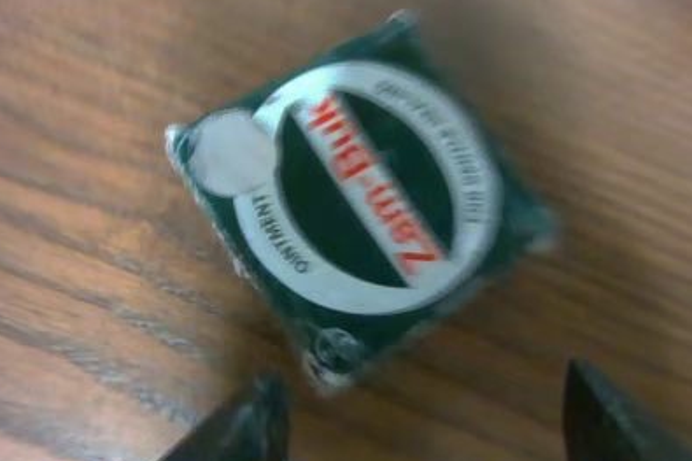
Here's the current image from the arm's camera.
For the TCP to reach the green wipes packet, what translation is needed in the TCP frame in mm? A rough figure will do. Answer: left: 11 mm / up: 25 mm / forward: 36 mm
